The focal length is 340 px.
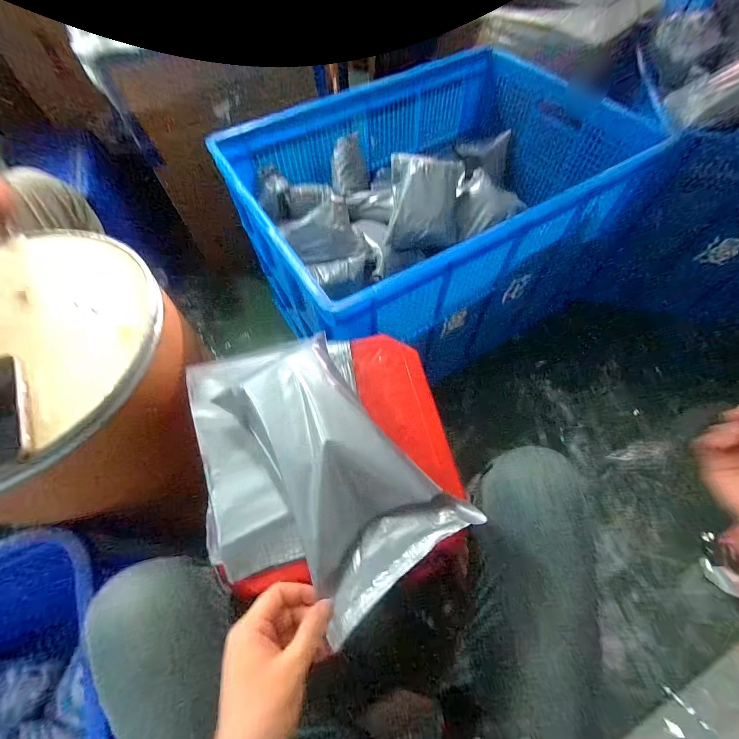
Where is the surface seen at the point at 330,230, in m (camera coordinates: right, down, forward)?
(-0.078, -0.280, 0.686)

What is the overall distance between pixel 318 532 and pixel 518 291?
0.822 metres

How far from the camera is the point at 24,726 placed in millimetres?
603

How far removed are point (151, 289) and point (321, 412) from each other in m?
0.340

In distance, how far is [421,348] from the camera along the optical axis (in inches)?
31.28

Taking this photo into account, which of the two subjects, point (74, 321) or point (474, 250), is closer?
point (74, 321)

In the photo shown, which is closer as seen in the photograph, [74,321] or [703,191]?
[74,321]

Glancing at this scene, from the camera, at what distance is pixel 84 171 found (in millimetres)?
1037

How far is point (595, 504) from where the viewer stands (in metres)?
0.850

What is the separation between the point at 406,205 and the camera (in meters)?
0.683

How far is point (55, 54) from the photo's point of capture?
1.239 m

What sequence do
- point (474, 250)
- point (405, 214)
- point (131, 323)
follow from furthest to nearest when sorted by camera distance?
point (405, 214) > point (474, 250) > point (131, 323)

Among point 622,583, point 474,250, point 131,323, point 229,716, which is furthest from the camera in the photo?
point 622,583

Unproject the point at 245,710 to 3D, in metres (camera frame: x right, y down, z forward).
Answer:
(-0.089, 0.246, 0.245)

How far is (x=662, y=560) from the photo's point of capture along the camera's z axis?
0.786m

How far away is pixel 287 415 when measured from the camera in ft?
1.159

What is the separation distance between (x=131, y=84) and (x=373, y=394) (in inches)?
40.33

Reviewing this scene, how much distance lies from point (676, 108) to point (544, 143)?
303 mm

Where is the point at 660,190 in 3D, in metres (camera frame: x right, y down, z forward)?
(0.710, -0.437, 0.828)

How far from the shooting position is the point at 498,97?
1.034 meters

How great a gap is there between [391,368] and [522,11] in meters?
1.243

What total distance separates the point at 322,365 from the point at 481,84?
1.143m

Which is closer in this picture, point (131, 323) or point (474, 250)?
point (131, 323)
